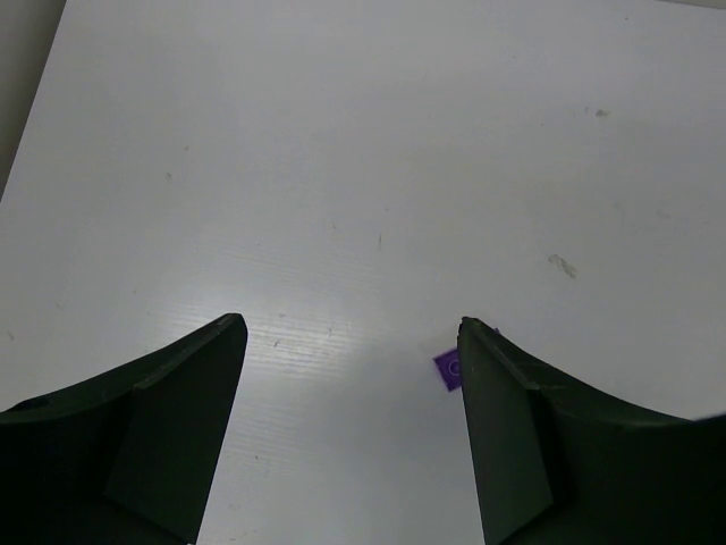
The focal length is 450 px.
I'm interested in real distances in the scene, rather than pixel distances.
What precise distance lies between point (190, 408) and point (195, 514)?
0.028 m

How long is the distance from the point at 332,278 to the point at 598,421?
1.179 feet

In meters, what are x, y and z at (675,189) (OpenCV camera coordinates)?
(0.309, -0.087, 0.436)

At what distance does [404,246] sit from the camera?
1.383 ft

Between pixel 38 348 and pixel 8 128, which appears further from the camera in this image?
pixel 8 128

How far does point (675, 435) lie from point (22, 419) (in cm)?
7.8

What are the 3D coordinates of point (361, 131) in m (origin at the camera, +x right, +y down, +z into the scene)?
(-0.002, -0.145, 0.444)

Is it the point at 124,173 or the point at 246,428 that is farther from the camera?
the point at 124,173

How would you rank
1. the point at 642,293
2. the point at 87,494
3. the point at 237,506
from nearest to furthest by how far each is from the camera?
the point at 87,494 → the point at 237,506 → the point at 642,293

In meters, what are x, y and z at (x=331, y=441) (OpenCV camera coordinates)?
(-0.027, 0.143, 0.388)

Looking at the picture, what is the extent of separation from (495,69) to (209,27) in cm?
30.4

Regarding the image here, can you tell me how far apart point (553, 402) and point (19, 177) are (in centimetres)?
52.5

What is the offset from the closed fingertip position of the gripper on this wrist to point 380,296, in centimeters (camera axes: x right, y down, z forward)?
(2.2, 0.2, 26.3)

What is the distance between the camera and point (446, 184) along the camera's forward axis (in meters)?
0.434

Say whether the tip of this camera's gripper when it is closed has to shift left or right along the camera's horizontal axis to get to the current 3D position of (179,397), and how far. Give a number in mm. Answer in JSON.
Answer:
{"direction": "left", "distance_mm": 35}

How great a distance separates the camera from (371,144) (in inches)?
17.37

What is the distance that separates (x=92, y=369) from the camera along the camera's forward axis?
0.396m

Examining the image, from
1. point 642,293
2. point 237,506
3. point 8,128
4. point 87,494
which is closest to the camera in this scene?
point 87,494

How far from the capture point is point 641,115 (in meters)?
0.451

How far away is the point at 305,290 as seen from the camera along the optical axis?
412 millimetres

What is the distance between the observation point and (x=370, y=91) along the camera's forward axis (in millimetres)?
453

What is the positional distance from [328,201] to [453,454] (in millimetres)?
257

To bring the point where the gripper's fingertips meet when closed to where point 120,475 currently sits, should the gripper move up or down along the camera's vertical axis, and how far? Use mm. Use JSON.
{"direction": "down", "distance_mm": 18}

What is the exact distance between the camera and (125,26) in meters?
0.467

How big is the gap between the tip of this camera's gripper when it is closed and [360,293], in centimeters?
26.3

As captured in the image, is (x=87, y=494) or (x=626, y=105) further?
(x=626, y=105)

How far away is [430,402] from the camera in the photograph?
0.395 m
